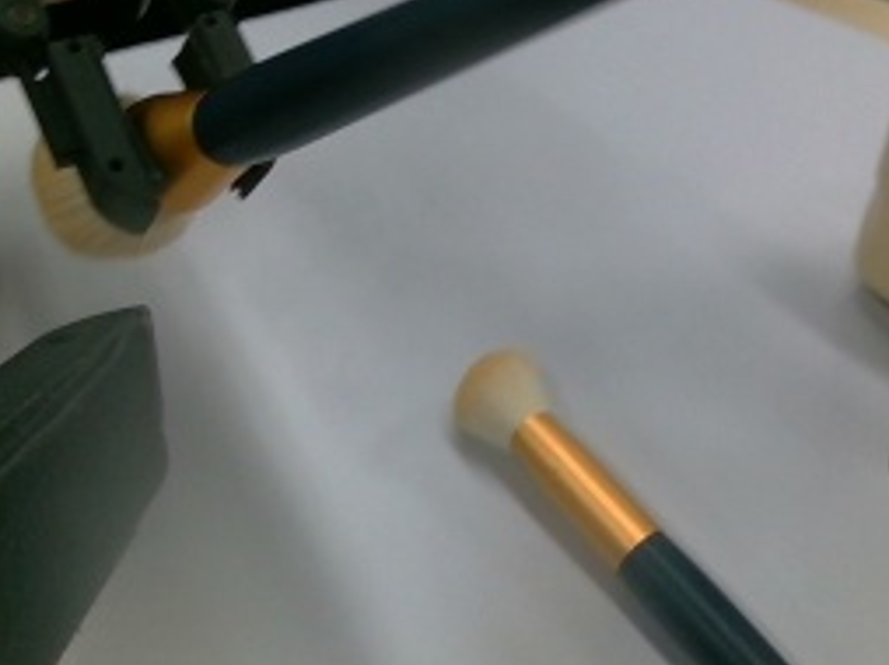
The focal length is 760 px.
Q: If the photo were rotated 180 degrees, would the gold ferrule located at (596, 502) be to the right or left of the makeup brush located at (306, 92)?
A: Left.
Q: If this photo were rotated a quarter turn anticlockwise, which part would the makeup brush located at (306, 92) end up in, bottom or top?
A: Bottom.
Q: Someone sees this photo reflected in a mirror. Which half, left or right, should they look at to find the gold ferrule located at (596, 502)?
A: Left.
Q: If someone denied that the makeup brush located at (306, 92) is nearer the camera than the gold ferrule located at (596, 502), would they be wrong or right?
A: Wrong.
